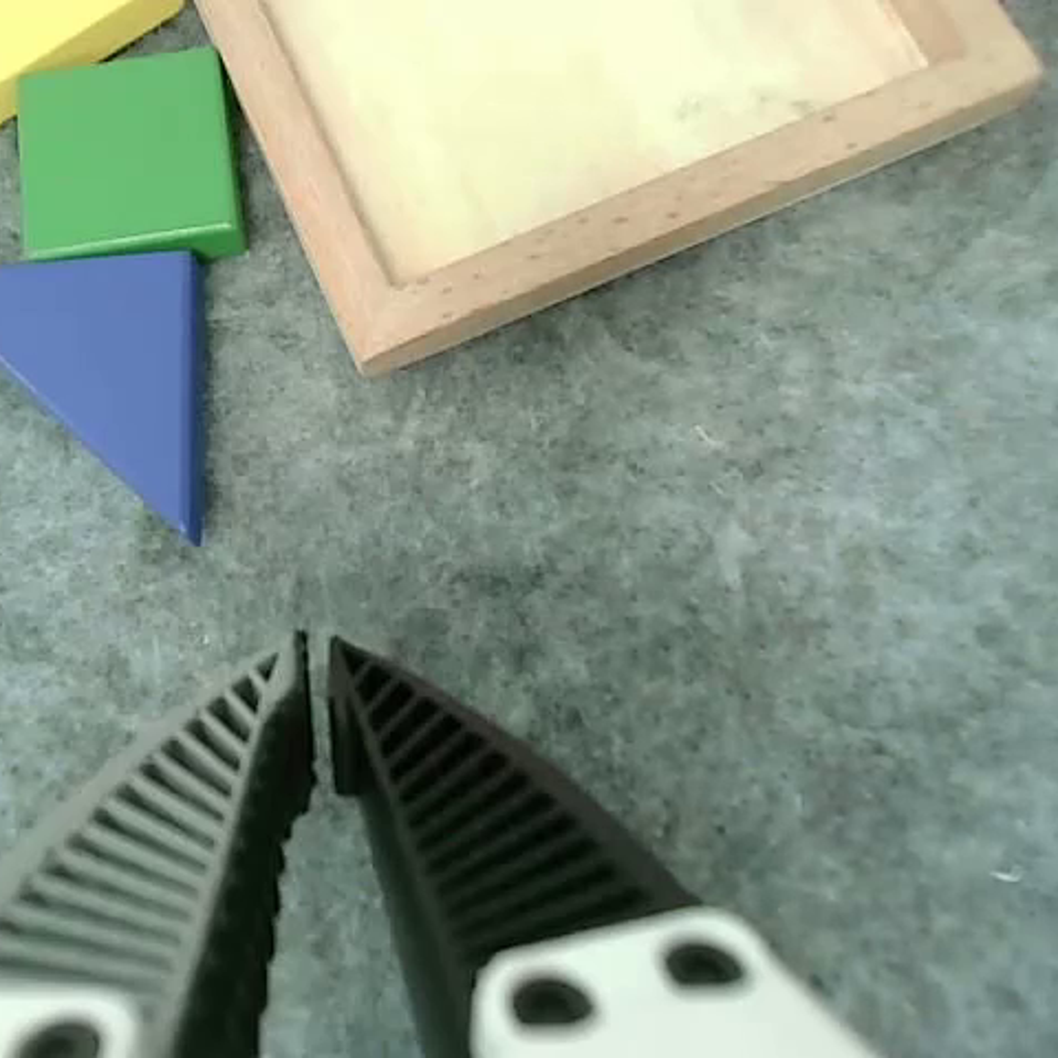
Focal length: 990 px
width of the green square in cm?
3.3 centimetres.
